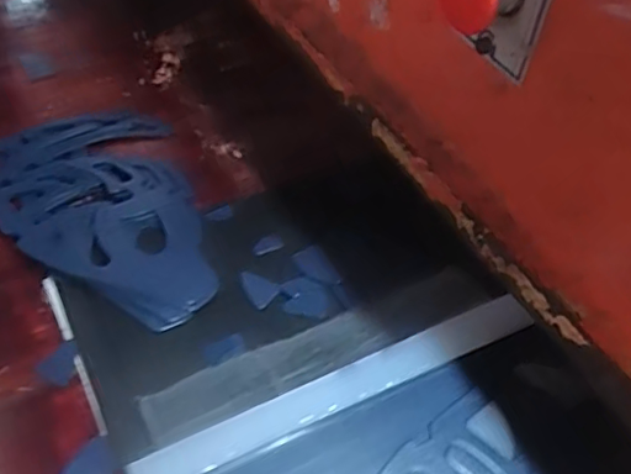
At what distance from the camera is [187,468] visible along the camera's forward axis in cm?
35.3

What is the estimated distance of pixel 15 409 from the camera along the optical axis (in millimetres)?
424

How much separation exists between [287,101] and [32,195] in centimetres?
24.6

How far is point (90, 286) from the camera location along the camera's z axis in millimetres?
468

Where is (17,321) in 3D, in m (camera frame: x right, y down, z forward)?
(-0.192, 0.055, 0.463)

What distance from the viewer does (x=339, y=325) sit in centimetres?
47.1

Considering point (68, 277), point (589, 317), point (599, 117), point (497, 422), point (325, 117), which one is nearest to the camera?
point (599, 117)

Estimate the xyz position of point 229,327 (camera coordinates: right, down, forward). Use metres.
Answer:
(-0.056, 0.059, 0.461)

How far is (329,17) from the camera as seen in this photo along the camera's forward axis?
48.2cm

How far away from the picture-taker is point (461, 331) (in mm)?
423

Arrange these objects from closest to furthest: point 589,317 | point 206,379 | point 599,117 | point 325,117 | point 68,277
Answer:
point 599,117, point 589,317, point 206,379, point 68,277, point 325,117

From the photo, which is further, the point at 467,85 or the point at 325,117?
the point at 325,117

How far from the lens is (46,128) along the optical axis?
575 millimetres

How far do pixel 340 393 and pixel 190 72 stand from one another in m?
0.39

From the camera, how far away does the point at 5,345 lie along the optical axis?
0.45 metres

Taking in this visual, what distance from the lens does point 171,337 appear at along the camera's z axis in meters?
0.45

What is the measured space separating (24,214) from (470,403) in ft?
1.12

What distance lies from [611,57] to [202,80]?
0.43 m

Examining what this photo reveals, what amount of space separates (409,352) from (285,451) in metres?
0.10

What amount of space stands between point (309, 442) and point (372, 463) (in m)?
0.03

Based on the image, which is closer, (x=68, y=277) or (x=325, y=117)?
(x=68, y=277)

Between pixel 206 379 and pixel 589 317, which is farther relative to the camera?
pixel 206 379

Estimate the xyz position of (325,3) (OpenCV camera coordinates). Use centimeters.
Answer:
(0.7, -16.3, 49.1)
